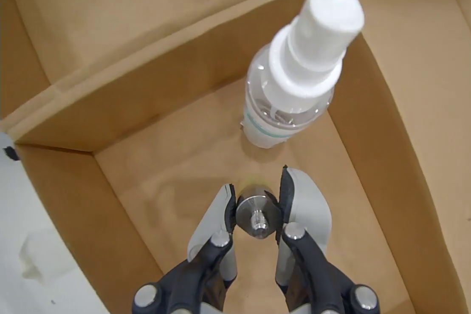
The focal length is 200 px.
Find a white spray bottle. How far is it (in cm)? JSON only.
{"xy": [293, 75], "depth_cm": 6.7}
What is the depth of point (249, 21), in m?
0.120
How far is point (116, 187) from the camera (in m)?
0.175
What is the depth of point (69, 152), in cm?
14.8
